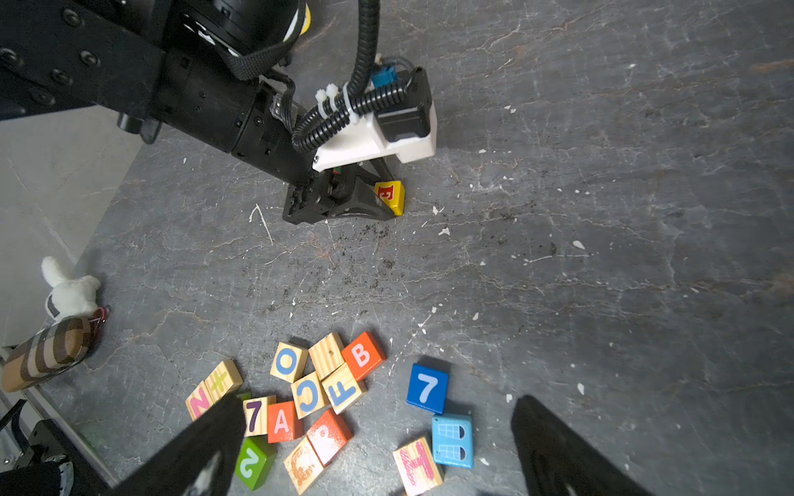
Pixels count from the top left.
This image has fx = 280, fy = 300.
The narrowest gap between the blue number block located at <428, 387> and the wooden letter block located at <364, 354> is 28 mm.
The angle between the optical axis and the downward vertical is 25°.
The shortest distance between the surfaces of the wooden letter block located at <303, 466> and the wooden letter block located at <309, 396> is 17 mm.
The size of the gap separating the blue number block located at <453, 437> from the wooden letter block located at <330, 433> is 74 mm.
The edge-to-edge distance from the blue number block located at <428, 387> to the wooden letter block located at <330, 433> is 60 mm.
